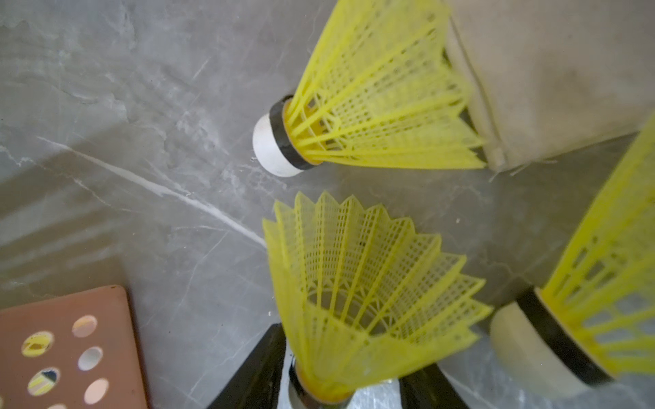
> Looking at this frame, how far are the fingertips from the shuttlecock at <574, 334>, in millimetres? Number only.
74
